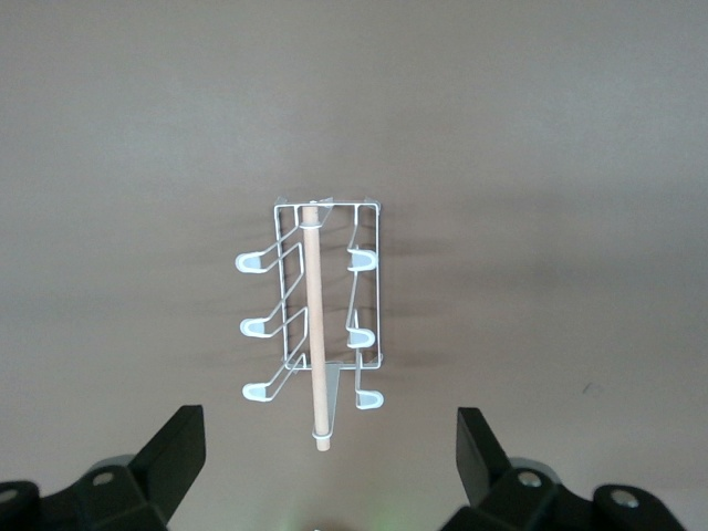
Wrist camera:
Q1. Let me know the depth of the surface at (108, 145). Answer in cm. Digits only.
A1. 54

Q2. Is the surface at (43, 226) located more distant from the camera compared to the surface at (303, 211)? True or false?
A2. True.

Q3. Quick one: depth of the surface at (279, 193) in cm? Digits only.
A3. 55

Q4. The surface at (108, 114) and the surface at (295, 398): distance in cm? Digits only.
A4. 45

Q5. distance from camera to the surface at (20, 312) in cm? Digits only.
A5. 60

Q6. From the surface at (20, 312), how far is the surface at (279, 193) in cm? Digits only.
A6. 41

